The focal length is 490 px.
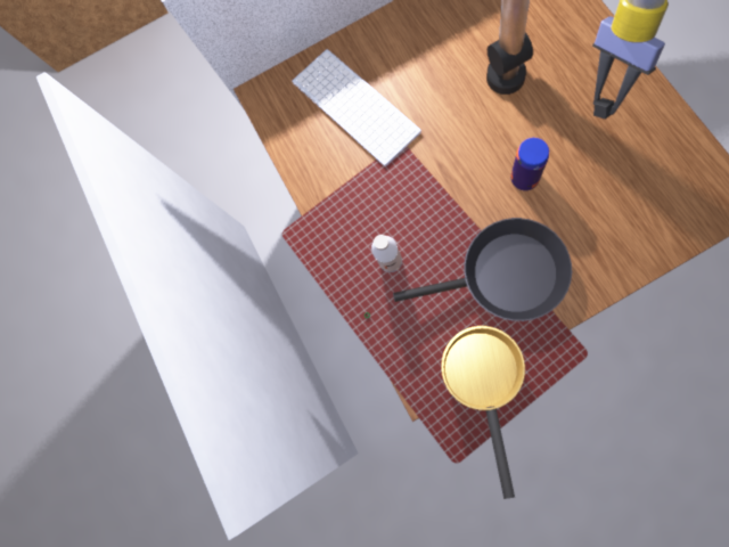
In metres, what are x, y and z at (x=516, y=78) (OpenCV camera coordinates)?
(0.379, -0.488, 1.206)

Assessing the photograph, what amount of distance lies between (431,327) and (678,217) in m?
0.633

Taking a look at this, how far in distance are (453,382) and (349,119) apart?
710 millimetres

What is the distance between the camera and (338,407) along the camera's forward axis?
73.88 inches

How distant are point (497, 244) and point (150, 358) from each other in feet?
5.014

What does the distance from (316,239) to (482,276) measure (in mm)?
416

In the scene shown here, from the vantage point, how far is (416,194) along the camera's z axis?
121.7cm

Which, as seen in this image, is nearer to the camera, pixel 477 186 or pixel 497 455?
pixel 497 455

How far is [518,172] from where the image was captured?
3.600ft

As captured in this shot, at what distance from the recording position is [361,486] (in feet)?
5.900

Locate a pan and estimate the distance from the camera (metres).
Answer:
[512,270], 1.129 metres

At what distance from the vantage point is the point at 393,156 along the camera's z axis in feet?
4.060

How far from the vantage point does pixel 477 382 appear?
1.087 meters

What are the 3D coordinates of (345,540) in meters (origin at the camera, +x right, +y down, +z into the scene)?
(-0.066, 0.948, 1.767)

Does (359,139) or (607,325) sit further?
(607,325)

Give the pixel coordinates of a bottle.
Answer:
(386, 253)

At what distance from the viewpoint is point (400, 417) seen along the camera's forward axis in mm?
1827

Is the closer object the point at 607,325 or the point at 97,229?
the point at 607,325

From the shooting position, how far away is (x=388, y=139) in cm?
124.5

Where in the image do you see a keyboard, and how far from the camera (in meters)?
(357,107), 1.281 meters

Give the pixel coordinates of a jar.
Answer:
[530, 163]
